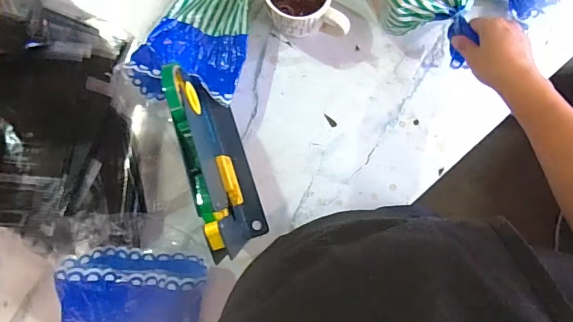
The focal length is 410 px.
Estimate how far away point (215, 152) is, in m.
0.450
